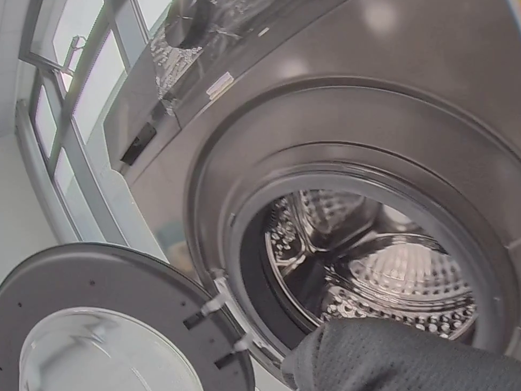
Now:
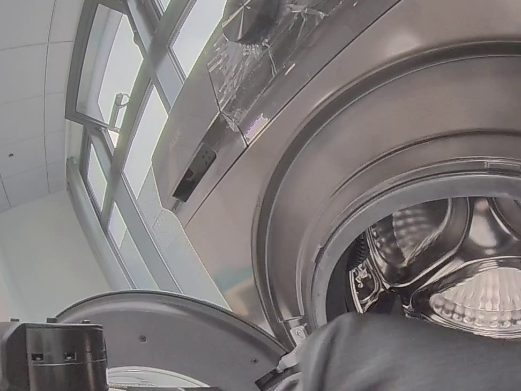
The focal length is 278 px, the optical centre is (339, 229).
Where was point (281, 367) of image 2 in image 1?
[205, 310]
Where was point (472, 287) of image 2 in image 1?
[384, 257]
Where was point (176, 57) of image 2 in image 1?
[138, 3]
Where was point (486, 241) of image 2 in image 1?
[399, 218]
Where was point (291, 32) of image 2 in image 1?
[214, 47]
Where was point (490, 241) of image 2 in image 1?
[402, 219]
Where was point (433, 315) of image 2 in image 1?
[352, 279]
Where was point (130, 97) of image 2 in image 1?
[87, 40]
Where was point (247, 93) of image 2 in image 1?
[181, 88]
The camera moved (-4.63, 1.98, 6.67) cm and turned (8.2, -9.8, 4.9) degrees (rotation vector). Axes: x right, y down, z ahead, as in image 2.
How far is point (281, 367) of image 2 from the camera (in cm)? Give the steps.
Same point in image 1: (205, 310)
Lens distortion: too large to triangulate
Depth ≈ 29.7 cm
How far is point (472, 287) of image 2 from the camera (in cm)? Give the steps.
Same point in image 1: (384, 257)
Lens distortion: too large to triangulate
Depth ≈ 49.8 cm
